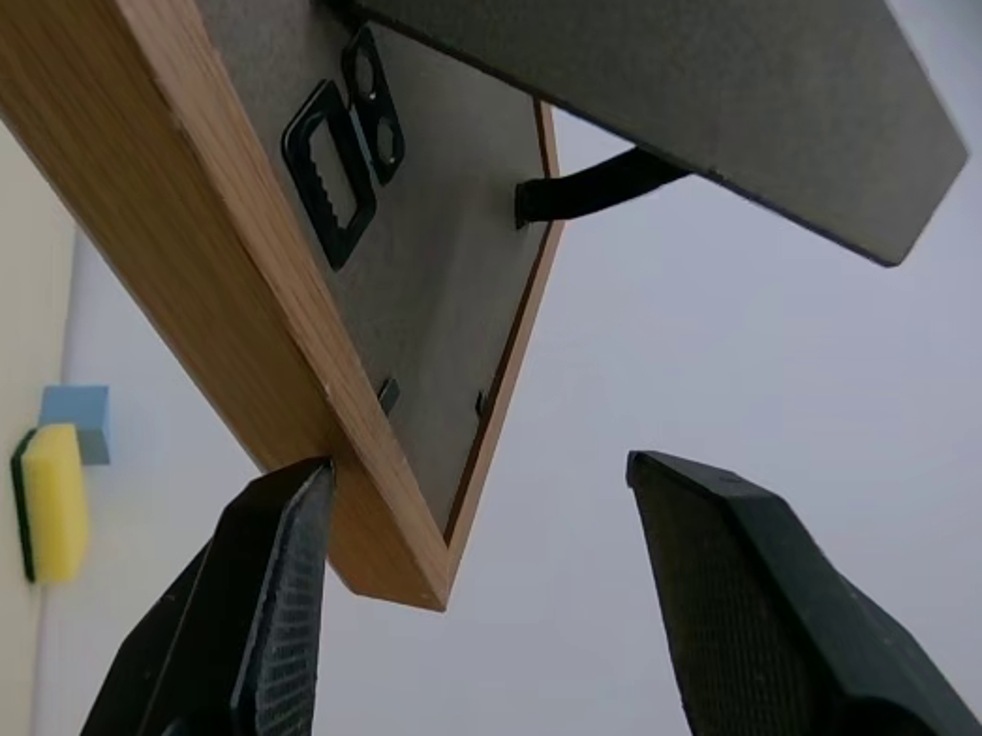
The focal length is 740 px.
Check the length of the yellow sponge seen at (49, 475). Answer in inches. 4.1 inches
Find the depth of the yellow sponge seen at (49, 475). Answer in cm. 48.0 centimetres
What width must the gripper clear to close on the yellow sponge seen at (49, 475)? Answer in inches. 1.7 inches
